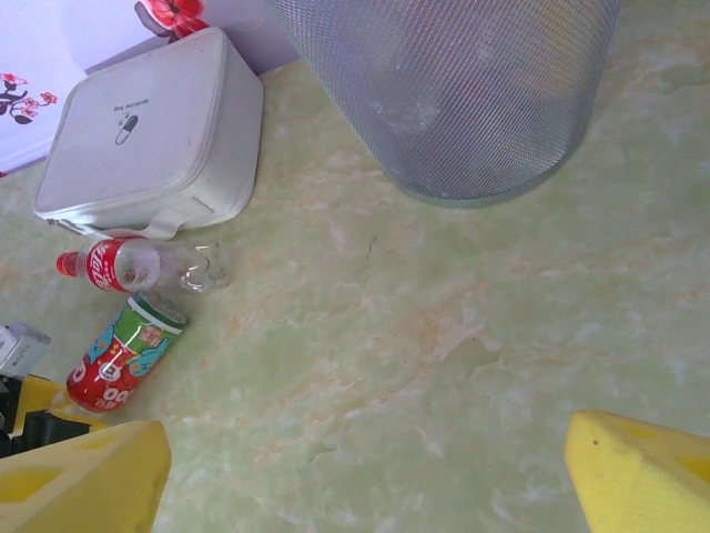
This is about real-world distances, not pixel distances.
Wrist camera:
So how far is the spot at pixel <10, 161> from the spot at pixel <47, 311>?
Around 33.6 cm, point to point.
what is distance of the spot at pixel <298, 98> to the camera
Looks like 54.4 cm.
I need to know which is nearer the camera, the spot at pixel <10, 161> or the spot at pixel <408, 379>.
Going with the spot at pixel <408, 379>.
